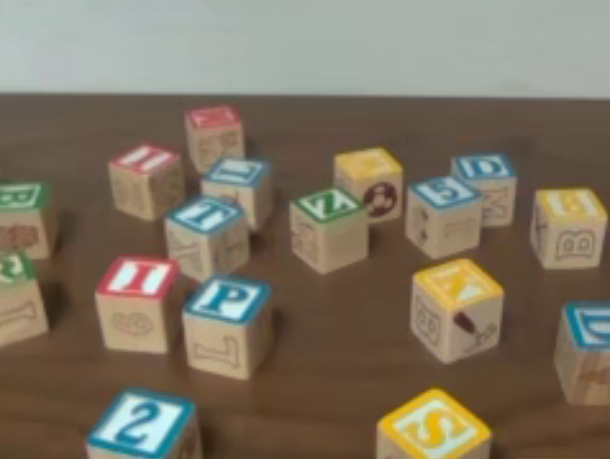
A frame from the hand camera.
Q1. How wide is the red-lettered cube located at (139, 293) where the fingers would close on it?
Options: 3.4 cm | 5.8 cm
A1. 3.4 cm

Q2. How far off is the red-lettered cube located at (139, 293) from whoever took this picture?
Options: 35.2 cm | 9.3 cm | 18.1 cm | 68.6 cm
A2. 35.2 cm

